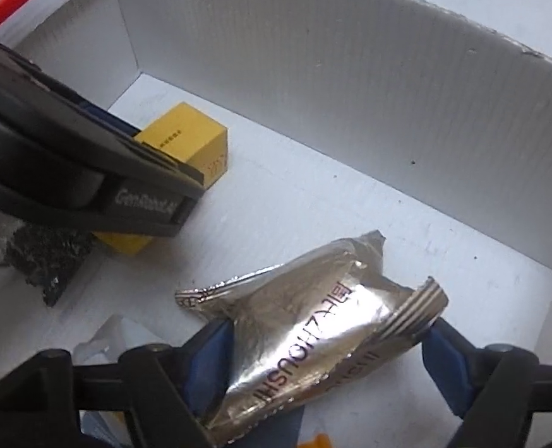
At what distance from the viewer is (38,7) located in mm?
183

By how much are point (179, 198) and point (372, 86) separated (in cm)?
10.2

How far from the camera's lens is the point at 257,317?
0.138 m

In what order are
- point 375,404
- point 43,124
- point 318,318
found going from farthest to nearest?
point 375,404, point 318,318, point 43,124

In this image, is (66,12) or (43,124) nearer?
(43,124)

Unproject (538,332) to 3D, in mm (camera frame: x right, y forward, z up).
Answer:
(120, 190, -52)

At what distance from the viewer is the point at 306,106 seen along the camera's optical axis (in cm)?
21.9

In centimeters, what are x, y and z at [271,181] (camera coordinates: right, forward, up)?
(-0.2, 23.7, 2.1)

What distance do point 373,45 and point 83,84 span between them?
0.163 m

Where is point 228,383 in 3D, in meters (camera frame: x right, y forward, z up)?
(-0.014, 0.126, -0.044)

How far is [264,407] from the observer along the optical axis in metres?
0.125

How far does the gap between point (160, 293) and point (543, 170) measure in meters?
0.174

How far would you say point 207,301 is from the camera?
20.1 centimetres

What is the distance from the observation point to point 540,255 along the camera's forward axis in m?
0.198

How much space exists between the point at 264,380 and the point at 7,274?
0.170 metres

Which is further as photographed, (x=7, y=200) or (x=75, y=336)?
(x=75, y=336)

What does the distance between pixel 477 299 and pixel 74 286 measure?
0.193 metres

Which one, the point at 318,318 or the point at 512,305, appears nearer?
the point at 318,318

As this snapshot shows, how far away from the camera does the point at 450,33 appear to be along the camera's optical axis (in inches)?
5.63

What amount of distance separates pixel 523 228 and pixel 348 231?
0.271 ft

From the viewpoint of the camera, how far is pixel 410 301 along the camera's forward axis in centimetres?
12.9

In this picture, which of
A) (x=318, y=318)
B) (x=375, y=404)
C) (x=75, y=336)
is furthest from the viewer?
(x=75, y=336)

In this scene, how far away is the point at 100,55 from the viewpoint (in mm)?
240
